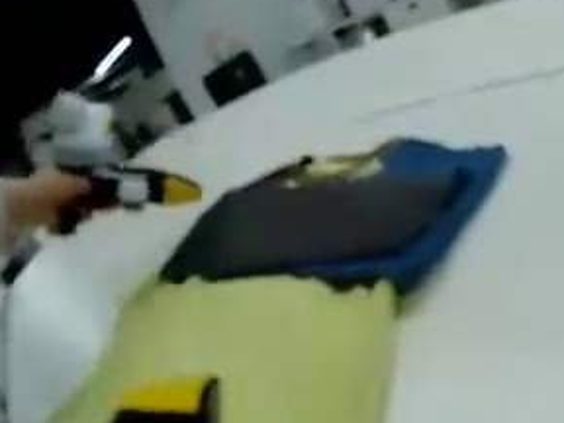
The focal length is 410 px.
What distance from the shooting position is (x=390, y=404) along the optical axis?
0.561 feet

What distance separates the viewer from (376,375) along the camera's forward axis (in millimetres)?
182

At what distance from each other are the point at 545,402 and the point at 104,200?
43.9 cm

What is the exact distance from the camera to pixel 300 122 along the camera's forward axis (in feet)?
2.25

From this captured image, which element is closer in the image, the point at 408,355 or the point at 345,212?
the point at 408,355

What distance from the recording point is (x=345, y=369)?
194 mm

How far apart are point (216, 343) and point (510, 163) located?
25.3 centimetres

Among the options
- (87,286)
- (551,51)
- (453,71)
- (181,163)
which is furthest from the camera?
(181,163)

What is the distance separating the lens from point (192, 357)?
288 millimetres

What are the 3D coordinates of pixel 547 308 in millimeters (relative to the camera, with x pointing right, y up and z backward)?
(119, -47, -157)

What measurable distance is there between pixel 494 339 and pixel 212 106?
128.39 inches

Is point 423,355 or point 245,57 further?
point 245,57

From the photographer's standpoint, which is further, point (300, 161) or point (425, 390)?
point (300, 161)

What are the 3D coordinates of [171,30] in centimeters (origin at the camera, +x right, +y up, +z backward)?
(-98.7, 139.4, -302.8)

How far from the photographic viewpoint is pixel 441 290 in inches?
8.24

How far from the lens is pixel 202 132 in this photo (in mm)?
1265

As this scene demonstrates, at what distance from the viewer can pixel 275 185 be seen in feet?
1.55

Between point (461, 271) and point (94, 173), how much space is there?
1.248ft

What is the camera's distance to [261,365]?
0.790 ft

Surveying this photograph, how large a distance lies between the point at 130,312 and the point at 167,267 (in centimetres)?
6.7

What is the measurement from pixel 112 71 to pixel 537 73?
5746 millimetres

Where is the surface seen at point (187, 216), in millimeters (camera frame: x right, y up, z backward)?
(-141, -8, -595)

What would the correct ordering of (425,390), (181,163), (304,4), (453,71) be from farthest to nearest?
(304,4), (181,163), (453,71), (425,390)
